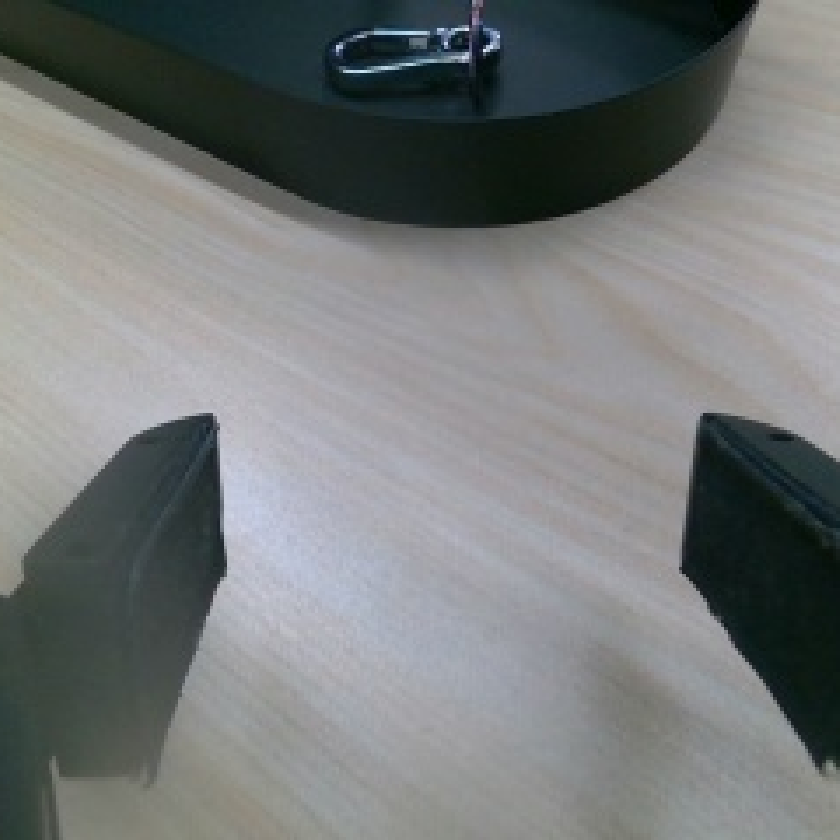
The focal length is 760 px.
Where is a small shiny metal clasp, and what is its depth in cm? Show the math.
Position in the image: (379, 61)
Opposite edges: (327, 63), (498, 57)
Size in the image = √((498 - 327)² + (63 - 57)²) = 171 px
Actual size ≈ 4.7 cm
Depth = focal length × actual size / size in the image = 760 × 4.7 / 171 = 20.9 cm
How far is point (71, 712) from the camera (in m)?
0.068
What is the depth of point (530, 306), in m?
0.167
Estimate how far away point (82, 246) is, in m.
0.185
